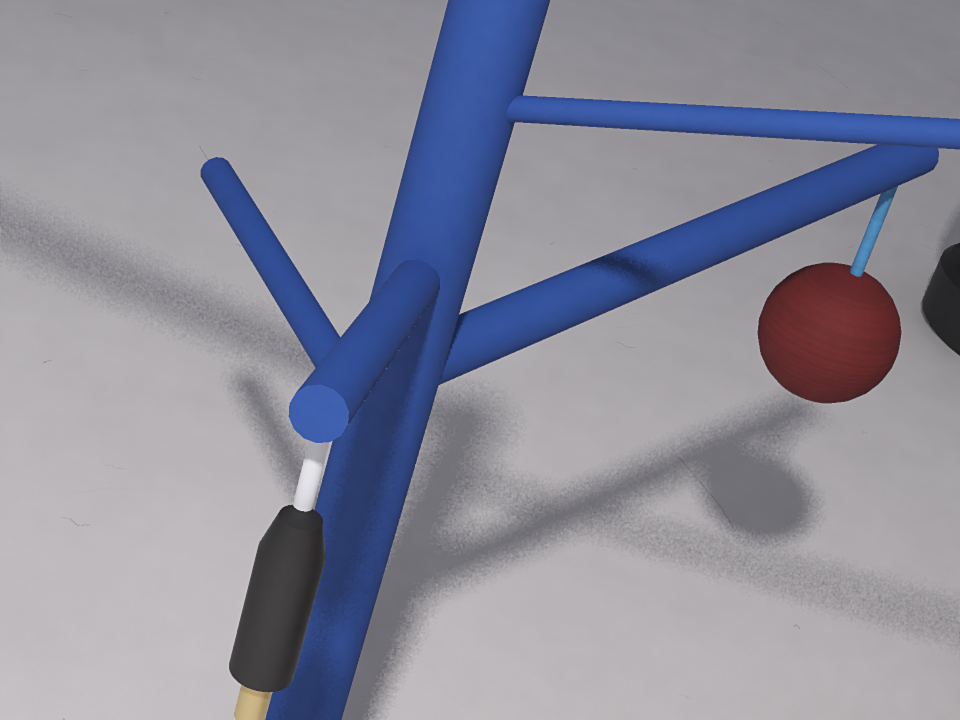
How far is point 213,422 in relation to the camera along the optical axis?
656 mm

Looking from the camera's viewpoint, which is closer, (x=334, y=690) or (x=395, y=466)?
(x=395, y=466)

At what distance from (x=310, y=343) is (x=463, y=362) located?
0.044 metres

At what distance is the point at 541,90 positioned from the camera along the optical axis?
43.84 inches

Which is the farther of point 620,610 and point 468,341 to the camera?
point 620,610

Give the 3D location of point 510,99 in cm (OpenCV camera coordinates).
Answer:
(0.6, -4.9, 32.9)

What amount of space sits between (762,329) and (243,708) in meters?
0.236

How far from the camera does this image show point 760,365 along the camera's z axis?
0.831 meters

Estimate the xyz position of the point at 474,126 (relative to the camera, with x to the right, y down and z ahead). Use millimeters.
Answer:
(-1, -44, 329)

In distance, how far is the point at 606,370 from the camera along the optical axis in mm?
783

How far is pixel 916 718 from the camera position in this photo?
607mm

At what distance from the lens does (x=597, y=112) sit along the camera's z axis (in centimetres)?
32.2

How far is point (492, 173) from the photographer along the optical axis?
337 mm

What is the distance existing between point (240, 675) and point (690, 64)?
1022 millimetres

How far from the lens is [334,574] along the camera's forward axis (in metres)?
0.376

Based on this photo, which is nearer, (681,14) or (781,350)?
(781,350)

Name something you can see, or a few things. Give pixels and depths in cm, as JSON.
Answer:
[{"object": "plug", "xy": [277, 609], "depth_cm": 28.2}]

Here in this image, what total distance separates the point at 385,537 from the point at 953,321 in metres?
0.597
